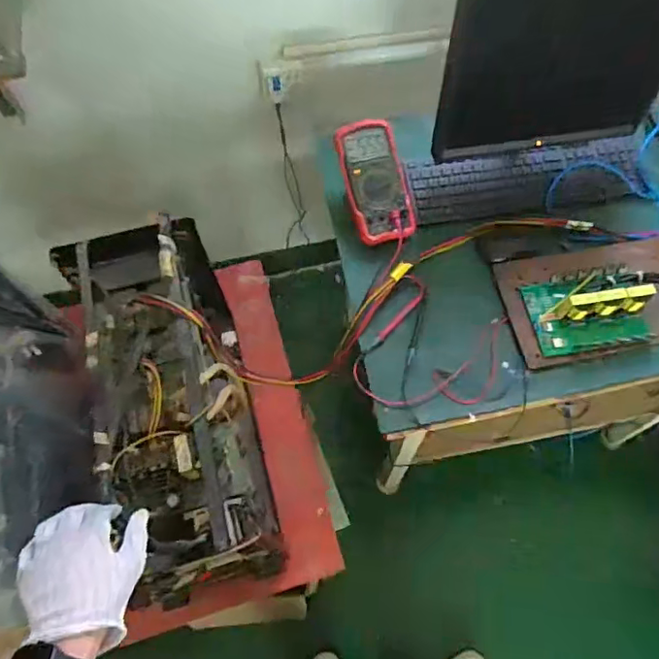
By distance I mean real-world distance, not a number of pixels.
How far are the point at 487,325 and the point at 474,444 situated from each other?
0.52 m

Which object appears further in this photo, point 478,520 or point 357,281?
point 478,520

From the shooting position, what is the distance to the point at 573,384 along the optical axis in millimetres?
807

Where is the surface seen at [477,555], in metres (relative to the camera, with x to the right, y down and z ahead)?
(0.402, 0.614, 1.465)

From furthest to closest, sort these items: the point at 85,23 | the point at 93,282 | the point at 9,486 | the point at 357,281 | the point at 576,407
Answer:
the point at 85,23
the point at 576,407
the point at 357,281
the point at 93,282
the point at 9,486

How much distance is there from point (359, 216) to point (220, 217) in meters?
0.99

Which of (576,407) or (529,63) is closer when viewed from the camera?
(529,63)

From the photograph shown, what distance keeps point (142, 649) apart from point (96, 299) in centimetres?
94.3

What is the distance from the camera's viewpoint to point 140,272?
0.82 m

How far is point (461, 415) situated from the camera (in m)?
0.79

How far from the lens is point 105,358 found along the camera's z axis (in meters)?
0.78

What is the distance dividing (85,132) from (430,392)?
1.28 m

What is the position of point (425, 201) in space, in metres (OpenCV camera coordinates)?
(0.169, -0.224, 0.945)

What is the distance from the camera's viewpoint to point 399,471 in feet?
4.46

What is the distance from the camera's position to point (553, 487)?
145.2cm

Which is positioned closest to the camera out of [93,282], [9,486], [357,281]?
[9,486]

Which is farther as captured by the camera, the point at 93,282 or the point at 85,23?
the point at 85,23

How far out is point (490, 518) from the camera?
1462mm

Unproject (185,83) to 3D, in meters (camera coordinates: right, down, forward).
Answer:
(-0.405, -0.697, 1.573)

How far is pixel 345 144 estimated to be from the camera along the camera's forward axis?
35.08 inches

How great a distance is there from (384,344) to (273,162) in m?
1.09

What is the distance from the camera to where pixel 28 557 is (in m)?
0.52

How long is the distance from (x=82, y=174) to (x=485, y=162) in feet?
3.84
